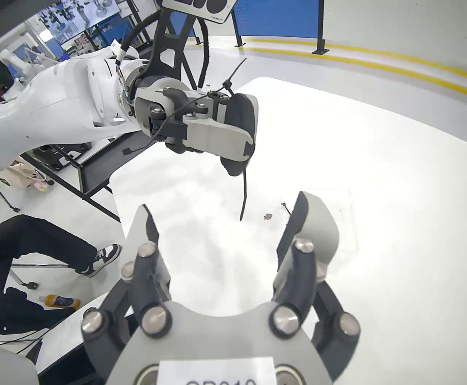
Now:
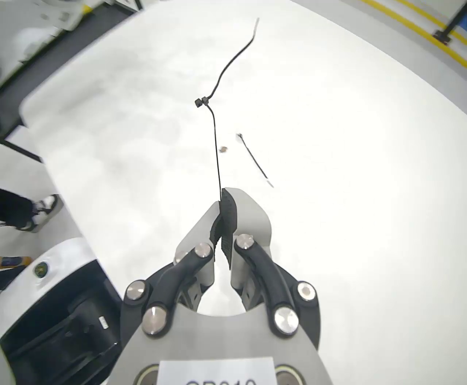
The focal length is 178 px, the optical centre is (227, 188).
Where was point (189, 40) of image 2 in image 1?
hidden
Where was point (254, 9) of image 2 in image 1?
[291, 99]
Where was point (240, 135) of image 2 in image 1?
[284, 204]
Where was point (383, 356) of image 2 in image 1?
out of view
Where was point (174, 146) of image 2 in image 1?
[225, 212]
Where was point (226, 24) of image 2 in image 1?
[269, 113]
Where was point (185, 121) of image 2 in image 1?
[235, 190]
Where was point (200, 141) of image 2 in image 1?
[247, 208]
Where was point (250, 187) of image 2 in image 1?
hidden
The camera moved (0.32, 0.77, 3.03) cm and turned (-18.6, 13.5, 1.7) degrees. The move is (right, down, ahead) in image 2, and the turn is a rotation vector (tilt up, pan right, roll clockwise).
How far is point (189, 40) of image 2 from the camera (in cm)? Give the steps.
Same point in image 1: hidden, so can't triangulate
Estimated depth ~ 34.2 cm
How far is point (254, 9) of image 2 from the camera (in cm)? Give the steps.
Same point in image 1: (291, 99)
Lens distortion: too large to triangulate
Estimated depth ~ 35.1 cm
